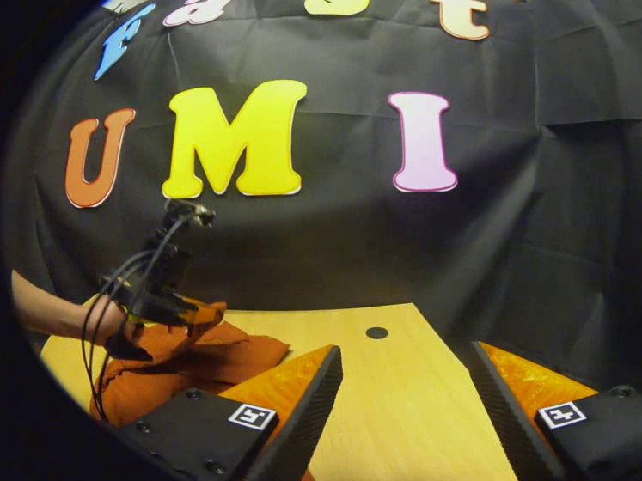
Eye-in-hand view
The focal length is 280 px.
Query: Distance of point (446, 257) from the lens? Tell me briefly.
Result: The depth of point (446, 257) is 28.8 in.
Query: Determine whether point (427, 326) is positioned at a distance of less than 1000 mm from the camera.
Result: Yes.
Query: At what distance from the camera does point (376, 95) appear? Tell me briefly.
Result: From the lens, point (376, 95) is about 24.8 in away.
